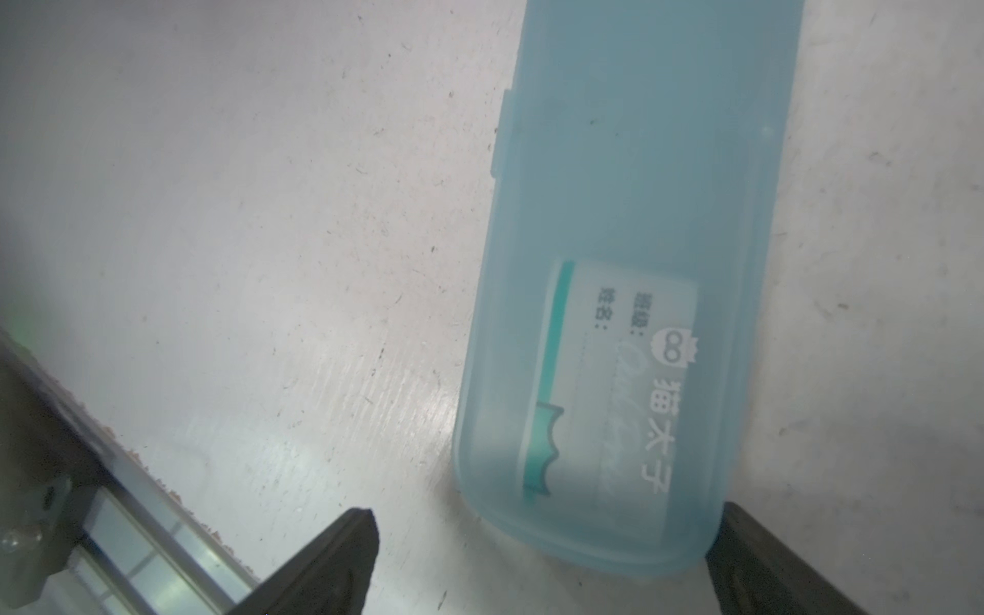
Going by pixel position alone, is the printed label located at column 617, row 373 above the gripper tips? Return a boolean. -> True.
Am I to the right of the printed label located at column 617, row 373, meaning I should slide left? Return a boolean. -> False
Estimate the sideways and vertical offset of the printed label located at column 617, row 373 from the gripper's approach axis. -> In the gripper's own frame, pointing the fingers straight at the printed label located at column 617, row 373 calls for a shift of 2.7 centimetres to the right and 2.8 centimetres up.
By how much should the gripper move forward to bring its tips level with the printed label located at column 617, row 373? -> Ignoring sideways offset, the printed label located at column 617, row 373 is ahead of the fingertips along the gripper's pointing direction by 2.3 centimetres.
